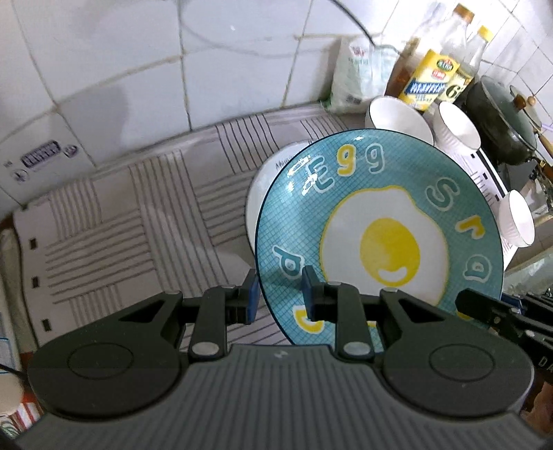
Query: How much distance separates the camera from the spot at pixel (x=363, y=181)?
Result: 19 centimetres
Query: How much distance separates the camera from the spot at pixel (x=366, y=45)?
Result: 27 centimetres
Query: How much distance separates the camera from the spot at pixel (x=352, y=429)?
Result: 3 centimetres
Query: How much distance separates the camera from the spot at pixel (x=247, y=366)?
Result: 5 centimetres
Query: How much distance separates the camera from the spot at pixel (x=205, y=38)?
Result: 21 centimetres
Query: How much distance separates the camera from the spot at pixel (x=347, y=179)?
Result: 18 centimetres
